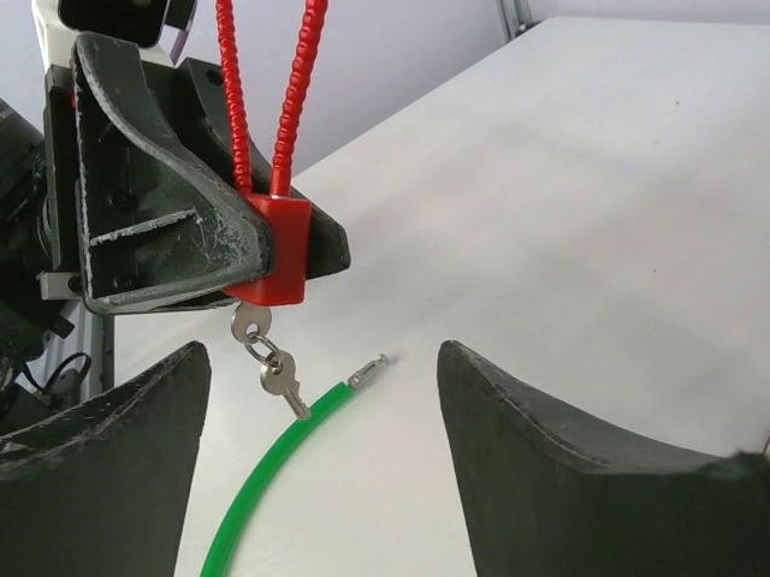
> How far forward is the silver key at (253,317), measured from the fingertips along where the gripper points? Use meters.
0.013 m.
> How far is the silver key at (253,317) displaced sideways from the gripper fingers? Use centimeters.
About 2.1 cm left.
